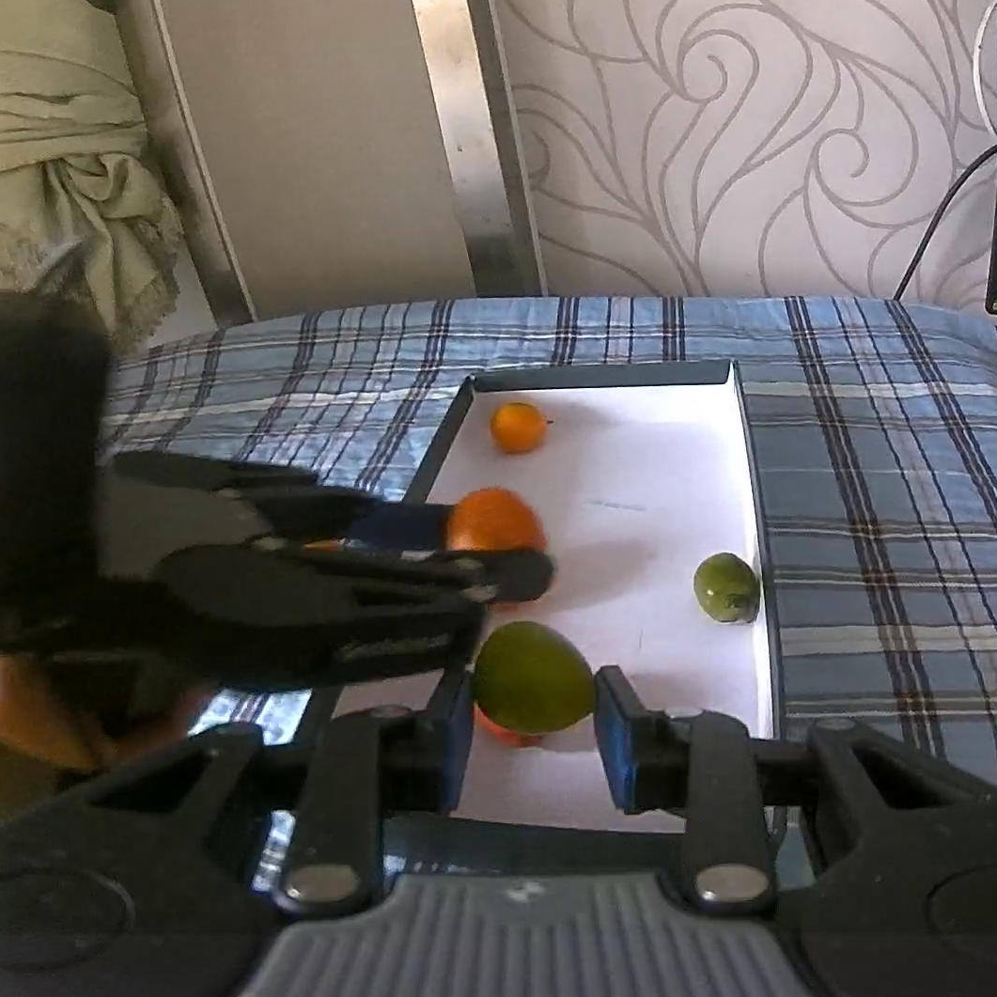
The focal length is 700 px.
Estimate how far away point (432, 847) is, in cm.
22.5
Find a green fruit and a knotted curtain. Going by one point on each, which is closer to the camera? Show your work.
Green fruit: pixel (535, 675), depth ≈ 14.2 cm
Knotted curtain: pixel (58, 123), depth ≈ 51.0 cm
Compare the depths: 14.2 < 51.0
Closer: green fruit
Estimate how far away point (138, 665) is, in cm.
15.1
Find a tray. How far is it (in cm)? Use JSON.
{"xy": [660, 461], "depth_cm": 41.1}
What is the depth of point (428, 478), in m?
0.39
